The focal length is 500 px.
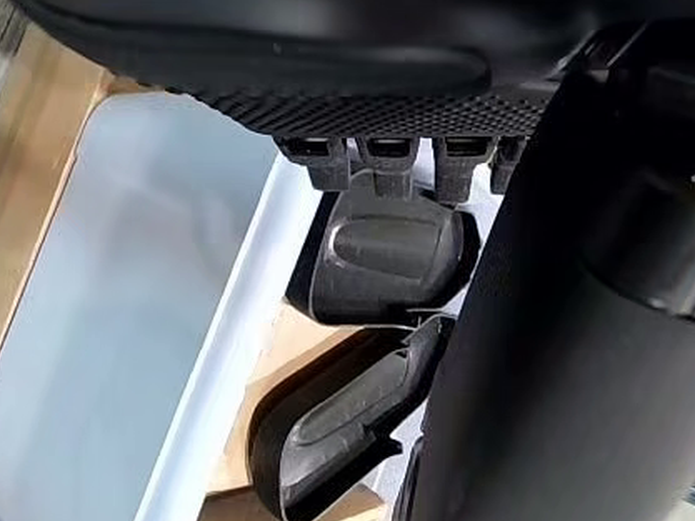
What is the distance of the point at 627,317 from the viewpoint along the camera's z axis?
2.36 inches

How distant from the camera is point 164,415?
34.1cm

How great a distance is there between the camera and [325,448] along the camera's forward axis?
48.3 cm

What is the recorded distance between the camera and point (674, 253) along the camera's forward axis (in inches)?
2.13

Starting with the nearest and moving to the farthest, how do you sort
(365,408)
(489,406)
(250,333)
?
(489,406) → (250,333) → (365,408)

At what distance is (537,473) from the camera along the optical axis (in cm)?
7.8

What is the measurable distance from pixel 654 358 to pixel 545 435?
0.021 meters

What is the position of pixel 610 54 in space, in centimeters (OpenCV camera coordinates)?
(3.1, -2.4, 5.5)

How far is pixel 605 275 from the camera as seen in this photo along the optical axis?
0.059m

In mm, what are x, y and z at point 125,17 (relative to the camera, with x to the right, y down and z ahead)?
(-24, -27, 59)

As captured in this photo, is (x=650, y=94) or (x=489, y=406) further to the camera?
(x=489, y=406)

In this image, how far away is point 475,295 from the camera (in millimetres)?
81

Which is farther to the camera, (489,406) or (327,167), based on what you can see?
(327,167)

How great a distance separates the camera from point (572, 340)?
6.5 centimetres

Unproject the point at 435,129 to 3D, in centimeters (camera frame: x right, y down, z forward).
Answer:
(1.7, -2.5, 9.5)

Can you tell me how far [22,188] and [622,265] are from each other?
59.6 centimetres

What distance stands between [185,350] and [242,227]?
0.085m

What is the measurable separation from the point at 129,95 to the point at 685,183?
0.514m

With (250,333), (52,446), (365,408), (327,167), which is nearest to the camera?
(327,167)

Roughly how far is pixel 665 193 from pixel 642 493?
0.049 meters

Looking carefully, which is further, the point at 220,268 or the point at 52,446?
the point at 52,446

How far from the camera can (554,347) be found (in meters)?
0.067

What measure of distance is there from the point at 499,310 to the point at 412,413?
1.881 ft
